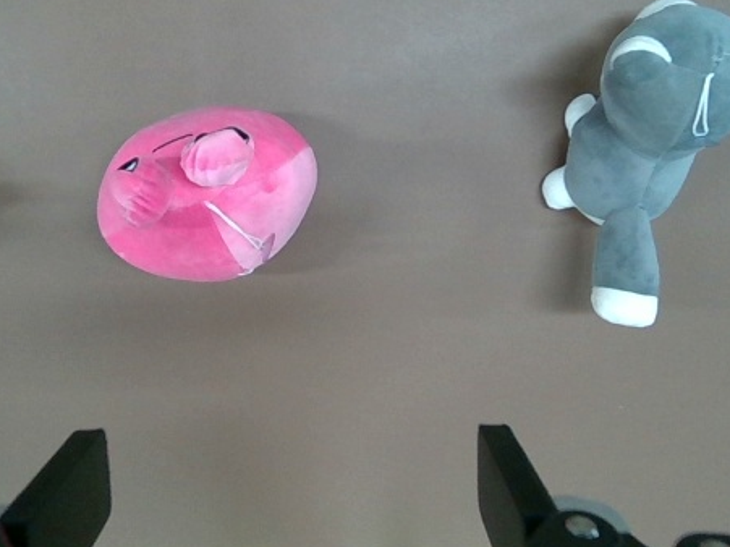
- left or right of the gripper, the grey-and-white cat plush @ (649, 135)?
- Right.
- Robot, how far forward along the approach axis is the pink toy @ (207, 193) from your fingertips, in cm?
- Approximately 31.1 centimeters.
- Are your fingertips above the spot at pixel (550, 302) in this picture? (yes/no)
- No.
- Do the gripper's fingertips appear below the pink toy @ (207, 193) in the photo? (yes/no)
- Yes.
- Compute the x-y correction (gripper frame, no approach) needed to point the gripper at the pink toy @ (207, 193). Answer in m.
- Left 0.081 meters, up 0.036 meters.
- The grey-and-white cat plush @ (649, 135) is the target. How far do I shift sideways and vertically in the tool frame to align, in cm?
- Right 25.7 centimeters, up 8.0 centimeters.
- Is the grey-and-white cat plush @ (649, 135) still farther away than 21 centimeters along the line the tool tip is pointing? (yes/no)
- Yes.
